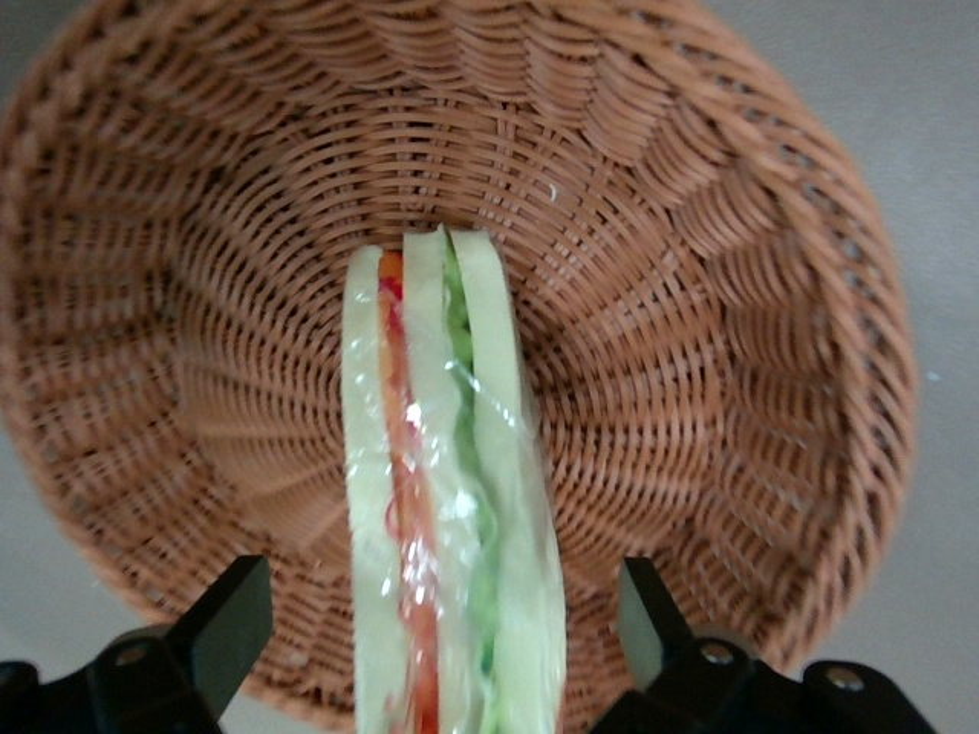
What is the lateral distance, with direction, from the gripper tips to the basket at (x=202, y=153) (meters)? Left: 0.083 m.
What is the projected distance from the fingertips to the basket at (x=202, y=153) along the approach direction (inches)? 2.0 in.
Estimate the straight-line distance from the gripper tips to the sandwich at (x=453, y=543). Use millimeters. 20 mm.
